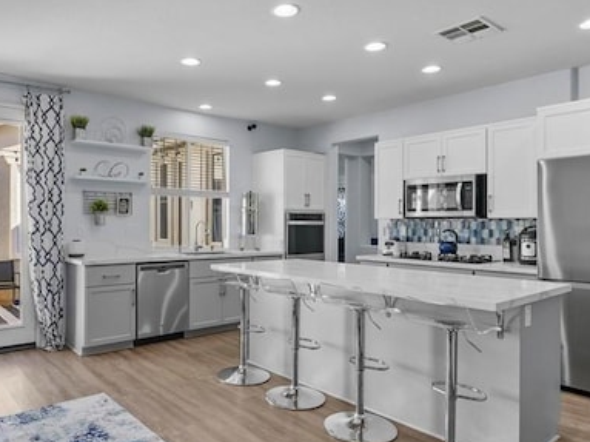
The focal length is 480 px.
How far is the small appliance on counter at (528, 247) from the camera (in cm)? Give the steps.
Opposite edges: (527, 226), (527, 264)
Real size ≈ 35.0 cm
Size in the image = 264 - 226 = 38 px
Distance from the camera = focal length · real size / size in the image = 480 · 35.0 / 38 = 442.1 cm
